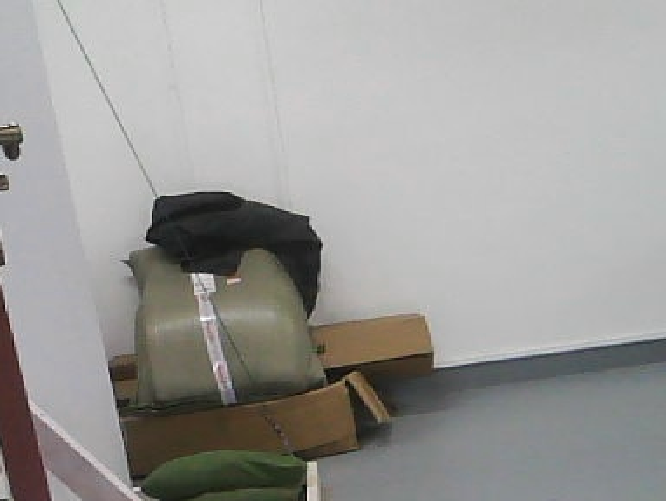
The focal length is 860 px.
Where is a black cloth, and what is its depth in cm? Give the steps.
Pixel: (204, 229)
Endpoints: (151, 209), (317, 269)
Apparent size = sqrt((317 - 151)^2 + (269 - 209)^2) = 177 px
True size: about 59.8 cm
Distance = focal length * true size / apparent size = 860 * 59.8 / 177 = 290.6 cm
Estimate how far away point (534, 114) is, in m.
3.218
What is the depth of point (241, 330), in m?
2.764
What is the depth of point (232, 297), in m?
2.820
